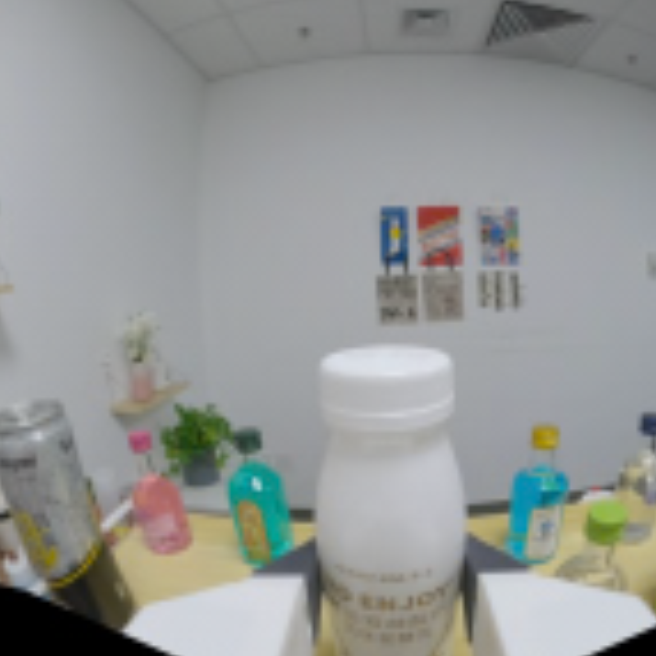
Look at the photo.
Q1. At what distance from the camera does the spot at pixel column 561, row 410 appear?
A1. approx. 1.84 meters

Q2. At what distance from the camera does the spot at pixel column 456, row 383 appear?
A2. approx. 1.92 meters

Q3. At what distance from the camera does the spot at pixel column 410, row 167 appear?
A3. approx. 1.85 meters

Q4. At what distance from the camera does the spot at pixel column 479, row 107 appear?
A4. approx. 1.76 meters

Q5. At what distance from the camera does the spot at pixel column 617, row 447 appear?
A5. approx. 1.80 meters

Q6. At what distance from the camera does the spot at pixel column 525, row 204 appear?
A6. approx. 1.78 meters

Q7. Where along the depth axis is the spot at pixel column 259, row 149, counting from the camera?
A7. approx. 1.96 meters

